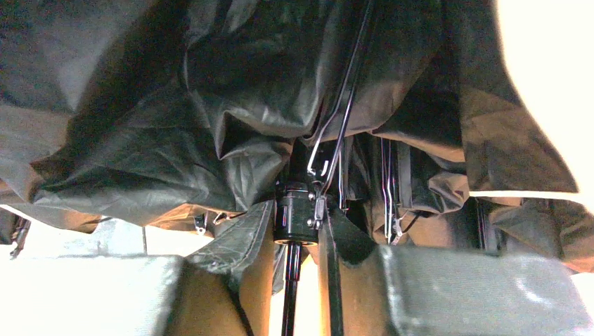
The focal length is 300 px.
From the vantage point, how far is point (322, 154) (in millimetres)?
133

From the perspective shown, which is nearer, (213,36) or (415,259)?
(415,259)

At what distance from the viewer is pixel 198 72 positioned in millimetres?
133

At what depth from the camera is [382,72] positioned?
0.405ft

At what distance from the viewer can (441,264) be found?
34 mm

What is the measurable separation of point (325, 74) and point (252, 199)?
0.202 ft

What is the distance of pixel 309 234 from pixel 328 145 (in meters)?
0.039

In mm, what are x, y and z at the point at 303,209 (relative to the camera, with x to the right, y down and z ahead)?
(3, 18, 131)

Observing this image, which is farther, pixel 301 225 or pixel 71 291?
pixel 301 225

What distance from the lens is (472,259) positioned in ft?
0.112

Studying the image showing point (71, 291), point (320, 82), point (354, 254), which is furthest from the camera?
point (320, 82)

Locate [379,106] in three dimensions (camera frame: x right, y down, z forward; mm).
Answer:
(35, -26, 127)

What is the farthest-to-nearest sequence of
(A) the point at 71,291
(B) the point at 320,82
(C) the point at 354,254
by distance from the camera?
(B) the point at 320,82, (C) the point at 354,254, (A) the point at 71,291

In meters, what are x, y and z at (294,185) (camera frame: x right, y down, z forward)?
(-0.001, 0.008, 0.132)

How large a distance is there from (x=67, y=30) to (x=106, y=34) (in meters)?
0.014

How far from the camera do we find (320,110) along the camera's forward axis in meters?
0.123

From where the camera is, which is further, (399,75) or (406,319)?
(399,75)

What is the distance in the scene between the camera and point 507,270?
0.033m

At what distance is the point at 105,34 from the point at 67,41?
0.56 inches

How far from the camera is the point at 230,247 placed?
83 mm

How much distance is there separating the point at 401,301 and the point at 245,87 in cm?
11.0

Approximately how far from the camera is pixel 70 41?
10.9 centimetres
